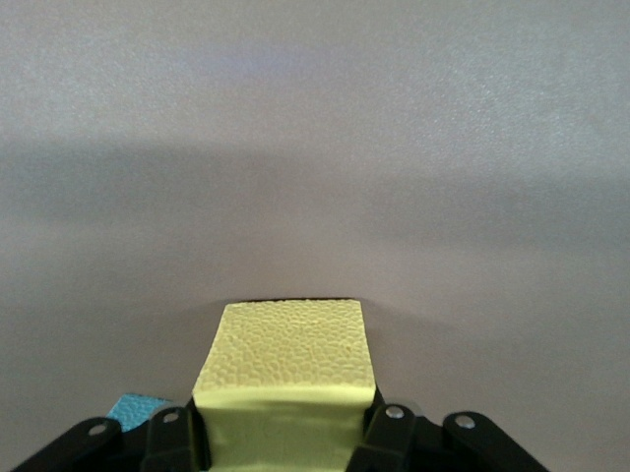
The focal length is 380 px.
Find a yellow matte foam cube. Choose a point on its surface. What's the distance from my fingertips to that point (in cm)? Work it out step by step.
Where the fingertips would meet: at (292, 376), depth ≈ 16.4 cm
Yellow matte foam cube: at (285, 387), depth ≈ 11.6 cm
Forward = object depth − fingertip depth = 11.6 − 16.4 = -4.8 cm
Right of the fingertips ≈ 0.1 cm
Down from the fingertips ≈ -1.4 cm
Straight-line distance = √(forward² + right² + down²) = √((-4.8)² + 0.1² + (-1.4)²) = 5.0 cm
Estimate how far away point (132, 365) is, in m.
0.178
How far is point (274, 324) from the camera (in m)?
0.150
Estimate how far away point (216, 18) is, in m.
0.145
